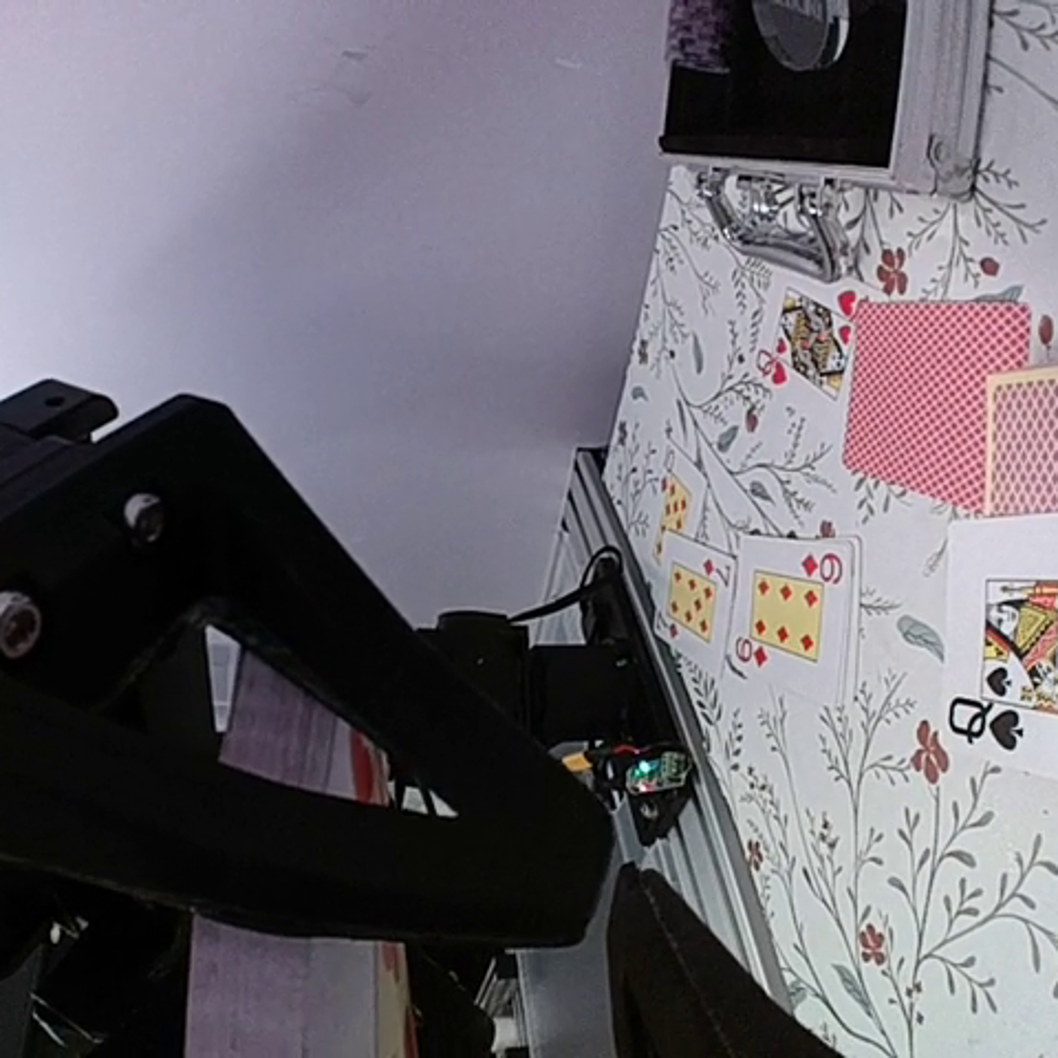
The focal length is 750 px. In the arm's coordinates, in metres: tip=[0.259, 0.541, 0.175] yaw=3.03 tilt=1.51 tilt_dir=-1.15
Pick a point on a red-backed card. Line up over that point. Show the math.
Red-backed card: at (926, 353)
Going straight down, the gripper lands at: (452, 910)
Offset right in the picture ≈ -0.015 m (measured in the arm's xy plane; from this camera angle, the point appears right of the landing spot)
Offset up in the picture ≈ 0.151 m
Picture right, in the arm's axes = (cos(yaw), sin(yaw)) = (cos(3.03), sin(3.03)) = (-0.994, 0.111)
Picture up, in the arm's axes = (-sin(yaw), cos(yaw)) = (-0.111, -0.994)
Move = offset right × picture right + offset up × picture up = -0.015 × (-0.994, 0.111) + 0.151 × (-0.111, -0.994) = (-0.002, -0.152) m
Target = tip + move = (0.259, 0.541) + (-0.002, -0.152) = (0.257, 0.389) m
Length of the move = √((-0.002)² + (-0.152)²) = 0.152 m
Lined up before moving (within 0.02 m)? 0.152 ≥ 0.02, so no
